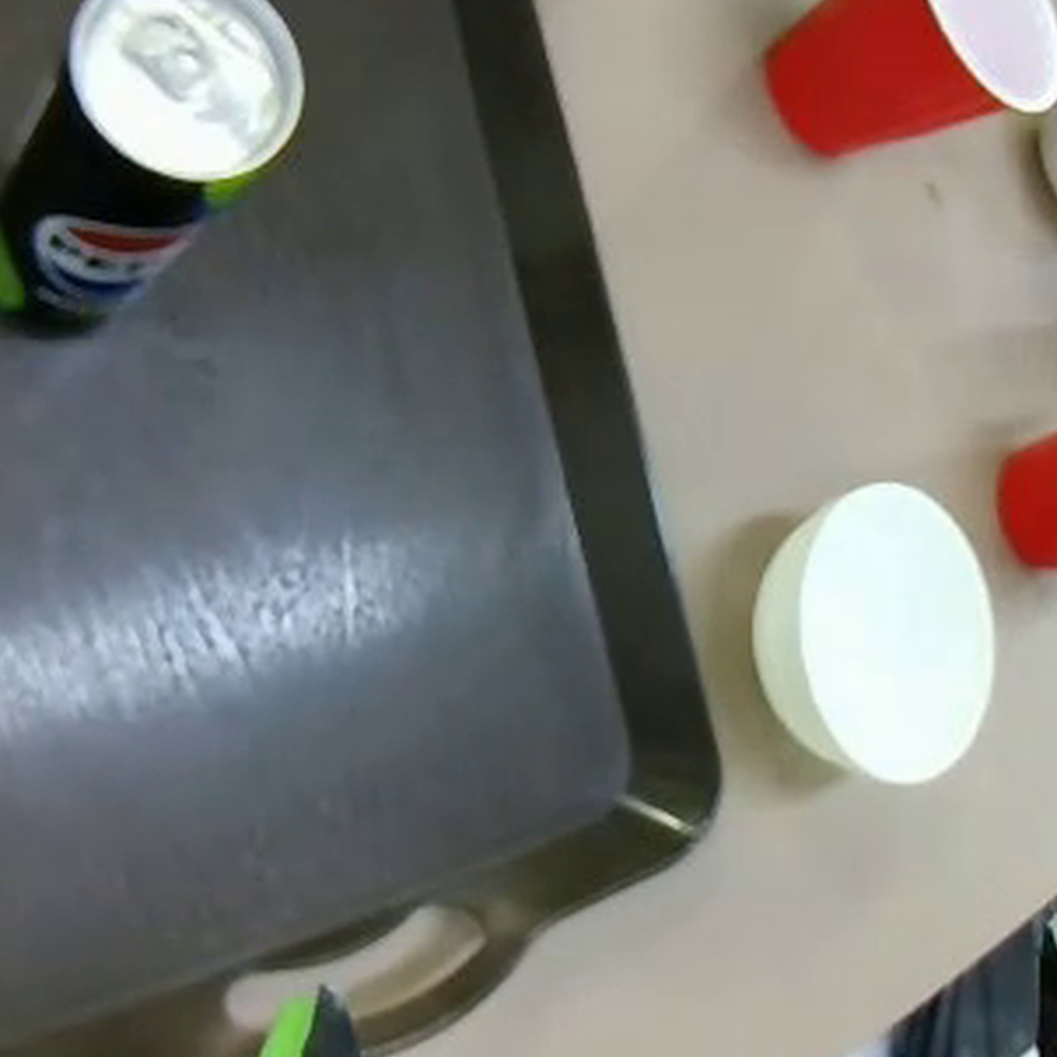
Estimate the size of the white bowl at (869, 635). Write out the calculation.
Real size ≈ 10.9 cm
Edge pixels: (840, 497), (911, 782)
Size in pixels = √((911 - 840)² + (782 - 497)²) = 294 px
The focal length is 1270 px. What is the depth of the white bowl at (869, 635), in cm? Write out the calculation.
Depth = focal length × real size / size in pixels = 1270 × 10.9 / 294 = 47.1 cm
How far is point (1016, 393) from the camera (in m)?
0.634
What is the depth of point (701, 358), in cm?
49.0
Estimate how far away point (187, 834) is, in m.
0.332
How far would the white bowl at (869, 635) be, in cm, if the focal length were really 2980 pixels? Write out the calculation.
Depth = focal length × real size / size in pixels = 2980 × 10.9 / 294 = 110.5 cm
